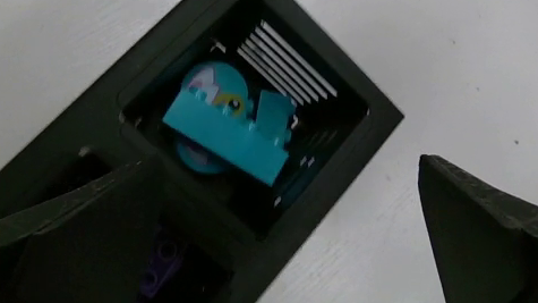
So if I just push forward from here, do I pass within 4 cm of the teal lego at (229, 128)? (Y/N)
N.
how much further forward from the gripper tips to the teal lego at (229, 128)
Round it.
5 cm.
